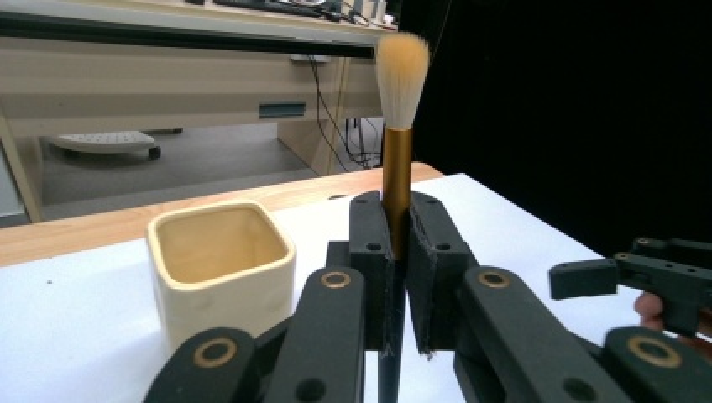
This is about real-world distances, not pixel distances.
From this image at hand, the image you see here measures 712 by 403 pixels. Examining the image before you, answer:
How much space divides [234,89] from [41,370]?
1.297 m

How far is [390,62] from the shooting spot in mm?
88

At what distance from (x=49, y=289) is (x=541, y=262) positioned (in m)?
0.524

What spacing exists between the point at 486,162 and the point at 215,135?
1.498m

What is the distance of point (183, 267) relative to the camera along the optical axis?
10.70 inches

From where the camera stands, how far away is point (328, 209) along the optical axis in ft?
1.622

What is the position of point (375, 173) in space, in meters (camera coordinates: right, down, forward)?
(0.034, -0.050, 0.652)

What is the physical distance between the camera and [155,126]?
4.300ft

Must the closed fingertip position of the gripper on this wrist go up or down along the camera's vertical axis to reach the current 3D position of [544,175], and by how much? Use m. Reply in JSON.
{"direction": "up", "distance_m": 0.097}

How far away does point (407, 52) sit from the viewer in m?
0.086

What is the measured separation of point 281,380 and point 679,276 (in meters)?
0.252

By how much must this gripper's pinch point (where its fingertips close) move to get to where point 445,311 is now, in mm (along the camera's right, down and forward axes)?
(10, 17, -33)

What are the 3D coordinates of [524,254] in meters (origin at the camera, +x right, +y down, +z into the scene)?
(0.220, 0.069, 0.475)

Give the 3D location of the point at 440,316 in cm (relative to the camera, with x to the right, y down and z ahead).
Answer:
(1.9, 2.6, 8.1)

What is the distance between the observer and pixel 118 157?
5.612 ft

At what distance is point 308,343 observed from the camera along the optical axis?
0.055m

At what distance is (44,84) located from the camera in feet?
3.538

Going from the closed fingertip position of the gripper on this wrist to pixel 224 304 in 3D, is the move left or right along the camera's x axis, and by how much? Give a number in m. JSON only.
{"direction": "left", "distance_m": 0.087}

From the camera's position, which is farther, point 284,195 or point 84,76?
point 84,76

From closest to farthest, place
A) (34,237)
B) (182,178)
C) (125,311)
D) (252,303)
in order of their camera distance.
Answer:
(252,303) → (125,311) → (34,237) → (182,178)

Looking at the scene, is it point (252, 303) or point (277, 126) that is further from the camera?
point (277, 126)

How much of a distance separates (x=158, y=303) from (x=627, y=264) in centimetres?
30.0

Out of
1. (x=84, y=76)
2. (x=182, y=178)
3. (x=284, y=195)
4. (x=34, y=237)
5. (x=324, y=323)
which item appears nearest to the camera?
(x=324, y=323)

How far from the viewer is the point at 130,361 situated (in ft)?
0.878

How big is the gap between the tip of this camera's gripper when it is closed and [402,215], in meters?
0.014

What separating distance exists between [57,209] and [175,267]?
4.707ft

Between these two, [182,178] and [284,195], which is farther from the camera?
[182,178]
